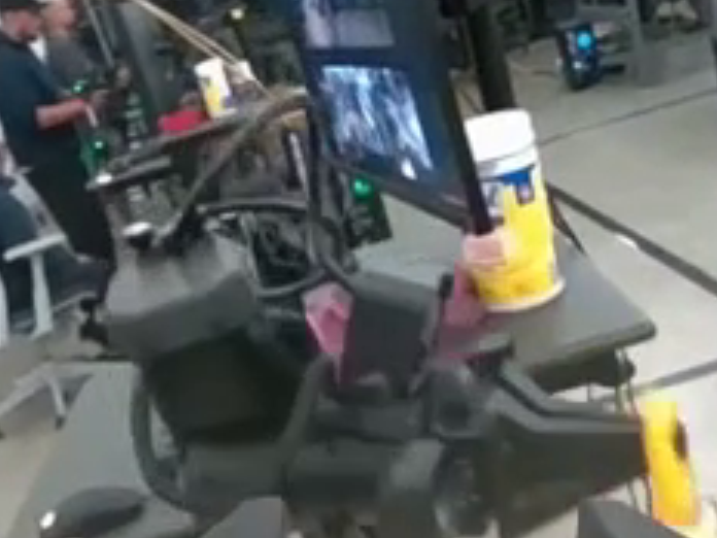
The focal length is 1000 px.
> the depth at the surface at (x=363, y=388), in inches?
It's roughly 15.9 inches from the lens.
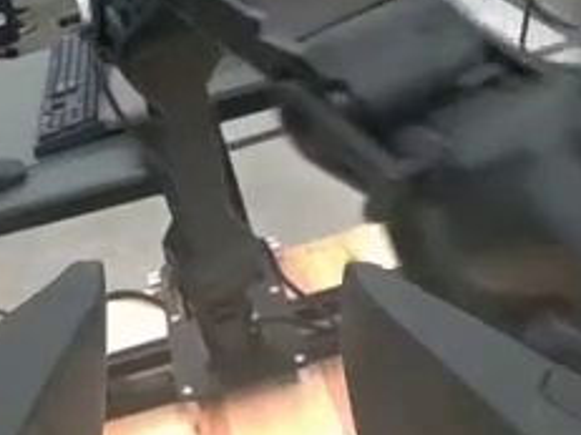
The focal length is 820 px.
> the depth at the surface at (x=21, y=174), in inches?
It's roughly 42.9 inches from the lens.
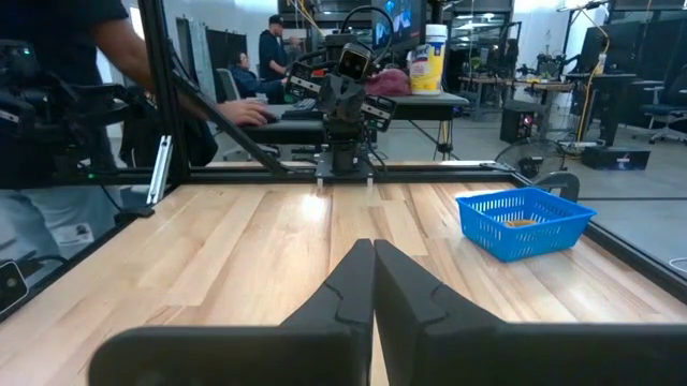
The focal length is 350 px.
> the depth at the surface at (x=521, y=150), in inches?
It's roughly 111.0 inches from the lens.
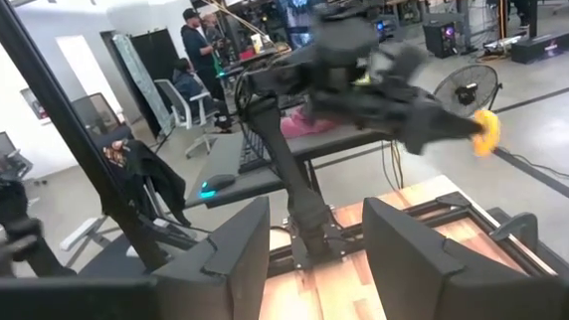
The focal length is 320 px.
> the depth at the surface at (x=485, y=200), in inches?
It's roughly 80.5 inches from the lens.
